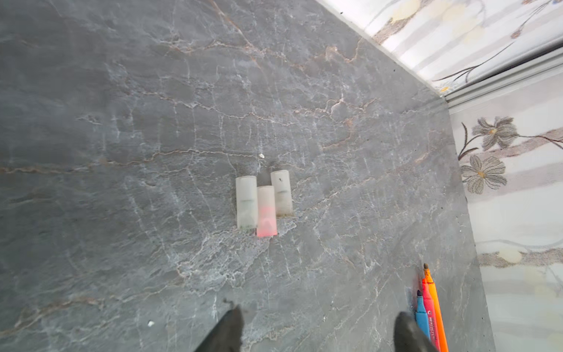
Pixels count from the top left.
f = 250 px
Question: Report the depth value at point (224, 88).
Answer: The camera is 20.4 cm from point (224, 88).

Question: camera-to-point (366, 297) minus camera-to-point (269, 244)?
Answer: Depth difference is 5.6 cm.

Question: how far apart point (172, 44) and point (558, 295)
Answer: Straight line: 83.2 cm.

